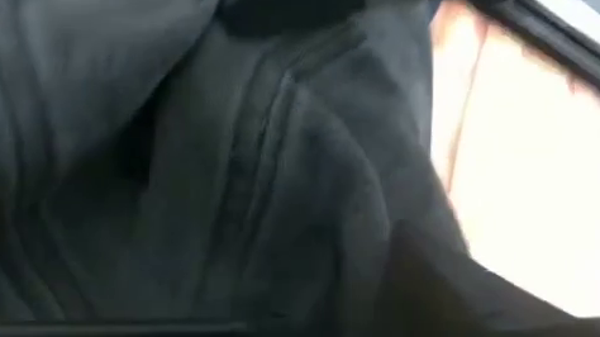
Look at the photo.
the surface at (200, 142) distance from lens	4.3 in
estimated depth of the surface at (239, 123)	4.3 in
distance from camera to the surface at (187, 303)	4.4 in
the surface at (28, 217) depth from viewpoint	4.5 in
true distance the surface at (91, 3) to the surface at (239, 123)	1.9 in
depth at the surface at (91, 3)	4.2 in
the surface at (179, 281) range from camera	4.5 in
